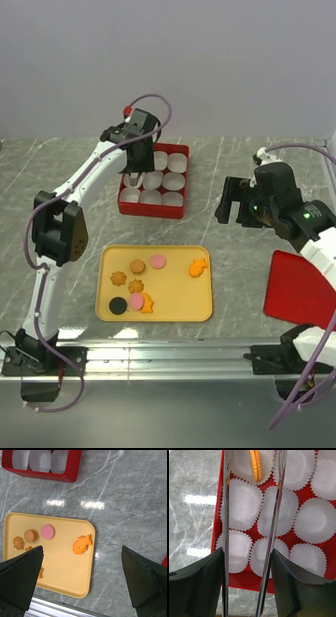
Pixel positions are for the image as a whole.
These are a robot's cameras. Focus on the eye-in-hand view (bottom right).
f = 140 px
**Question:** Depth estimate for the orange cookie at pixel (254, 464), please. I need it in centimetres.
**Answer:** 19.9

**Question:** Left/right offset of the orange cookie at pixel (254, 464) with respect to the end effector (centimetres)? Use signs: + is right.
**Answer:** +0.6

